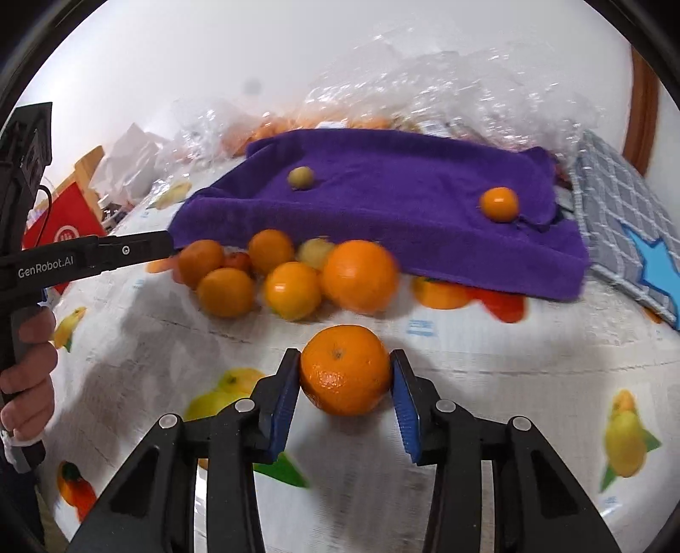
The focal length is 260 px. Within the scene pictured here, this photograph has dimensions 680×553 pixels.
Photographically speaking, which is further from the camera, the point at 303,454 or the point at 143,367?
the point at 143,367

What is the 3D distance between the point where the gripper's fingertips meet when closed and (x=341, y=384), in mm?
34

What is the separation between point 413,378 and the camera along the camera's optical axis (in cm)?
8.9

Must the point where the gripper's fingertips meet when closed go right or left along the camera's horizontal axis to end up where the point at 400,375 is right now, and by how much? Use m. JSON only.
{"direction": "right", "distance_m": 0.020}

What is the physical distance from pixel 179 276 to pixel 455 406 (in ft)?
0.716

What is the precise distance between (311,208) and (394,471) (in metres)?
0.162

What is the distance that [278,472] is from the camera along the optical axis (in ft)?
0.319

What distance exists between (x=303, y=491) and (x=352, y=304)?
0.322 feet

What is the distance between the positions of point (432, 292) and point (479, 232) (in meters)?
0.049

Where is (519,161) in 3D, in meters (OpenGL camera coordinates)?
(0.211, 0.155, -0.238)

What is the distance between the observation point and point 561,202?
234mm

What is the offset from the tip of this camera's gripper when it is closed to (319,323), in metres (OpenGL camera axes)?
(-0.016, 0.016, -0.025)

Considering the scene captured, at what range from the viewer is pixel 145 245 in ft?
0.411

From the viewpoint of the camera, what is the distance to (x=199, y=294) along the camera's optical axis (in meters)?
0.152

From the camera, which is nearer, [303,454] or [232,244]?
[303,454]

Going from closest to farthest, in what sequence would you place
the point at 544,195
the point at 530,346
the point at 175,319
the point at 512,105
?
the point at 530,346, the point at 175,319, the point at 544,195, the point at 512,105

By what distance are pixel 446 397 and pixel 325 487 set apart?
73mm

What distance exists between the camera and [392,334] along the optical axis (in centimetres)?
14.6

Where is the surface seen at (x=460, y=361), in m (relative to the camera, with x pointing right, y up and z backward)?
(0.063, -0.039, -0.129)

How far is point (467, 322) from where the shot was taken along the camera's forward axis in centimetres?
14.5

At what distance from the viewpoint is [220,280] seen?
0.485ft

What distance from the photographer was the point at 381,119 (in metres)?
0.340

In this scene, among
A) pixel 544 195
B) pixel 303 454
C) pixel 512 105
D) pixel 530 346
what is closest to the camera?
pixel 303 454

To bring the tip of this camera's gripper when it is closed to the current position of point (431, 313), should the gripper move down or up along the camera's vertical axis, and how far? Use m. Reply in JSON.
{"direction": "up", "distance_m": 0.022}

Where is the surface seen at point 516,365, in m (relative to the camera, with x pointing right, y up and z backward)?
(0.097, -0.043, -0.121)

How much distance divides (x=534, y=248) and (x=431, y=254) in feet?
0.226

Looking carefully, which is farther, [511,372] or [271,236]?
[271,236]
